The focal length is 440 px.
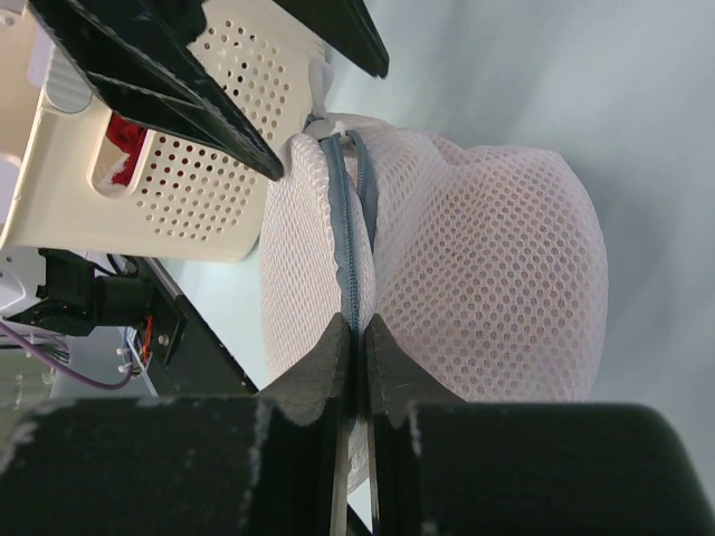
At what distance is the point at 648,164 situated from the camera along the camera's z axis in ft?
0.689

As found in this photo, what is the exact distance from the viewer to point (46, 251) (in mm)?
458

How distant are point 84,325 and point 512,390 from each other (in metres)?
0.495

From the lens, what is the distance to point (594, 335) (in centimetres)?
16.5

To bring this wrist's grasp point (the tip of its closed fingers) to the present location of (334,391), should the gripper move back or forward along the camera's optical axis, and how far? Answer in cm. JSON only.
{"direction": "back", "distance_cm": 6.7}

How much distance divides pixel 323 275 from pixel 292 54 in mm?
260

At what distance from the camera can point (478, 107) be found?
0.913 feet

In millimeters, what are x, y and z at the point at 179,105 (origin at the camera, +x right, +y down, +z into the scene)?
(-72, -65, 170)

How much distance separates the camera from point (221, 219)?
380mm

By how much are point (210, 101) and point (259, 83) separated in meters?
0.201

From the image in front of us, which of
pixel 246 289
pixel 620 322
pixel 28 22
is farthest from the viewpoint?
pixel 28 22

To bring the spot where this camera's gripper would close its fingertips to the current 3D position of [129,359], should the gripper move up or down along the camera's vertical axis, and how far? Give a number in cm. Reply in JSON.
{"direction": "down", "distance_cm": 10.8}

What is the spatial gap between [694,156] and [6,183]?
791mm

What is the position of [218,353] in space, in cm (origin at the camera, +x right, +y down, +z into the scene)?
(-15.1, 8.6, 45.6)

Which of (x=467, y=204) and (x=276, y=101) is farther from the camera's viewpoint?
(x=276, y=101)

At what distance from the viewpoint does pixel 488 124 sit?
27.2 cm

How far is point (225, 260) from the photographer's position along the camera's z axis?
415mm

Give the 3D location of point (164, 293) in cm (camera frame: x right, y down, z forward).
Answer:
(-24.9, 2.8, 54.7)

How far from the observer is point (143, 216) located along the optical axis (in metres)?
0.332

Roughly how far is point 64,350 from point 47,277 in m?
0.394

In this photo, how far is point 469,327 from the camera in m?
0.163

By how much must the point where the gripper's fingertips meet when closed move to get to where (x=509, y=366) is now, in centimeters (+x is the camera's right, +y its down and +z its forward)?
(5.6, 1.9, 1.4)

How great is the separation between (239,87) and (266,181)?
8.1cm

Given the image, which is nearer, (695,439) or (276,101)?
(695,439)

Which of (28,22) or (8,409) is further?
(8,409)

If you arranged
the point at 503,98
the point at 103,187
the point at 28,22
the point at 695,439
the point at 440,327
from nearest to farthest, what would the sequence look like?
the point at 440,327 → the point at 695,439 → the point at 503,98 → the point at 103,187 → the point at 28,22

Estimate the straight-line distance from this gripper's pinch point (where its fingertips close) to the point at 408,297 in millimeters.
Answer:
21
